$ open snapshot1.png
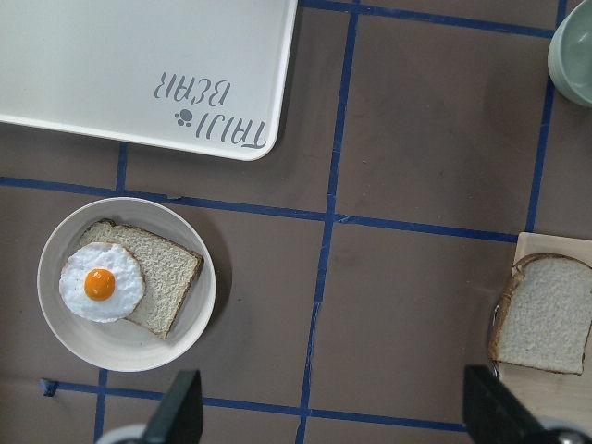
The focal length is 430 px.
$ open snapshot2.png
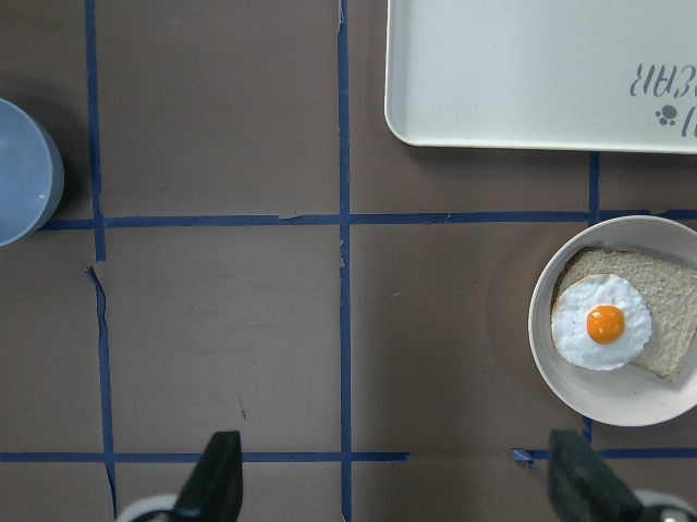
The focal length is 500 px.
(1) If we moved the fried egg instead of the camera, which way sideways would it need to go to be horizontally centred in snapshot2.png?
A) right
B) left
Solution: B
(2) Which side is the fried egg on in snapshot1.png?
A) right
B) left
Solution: B
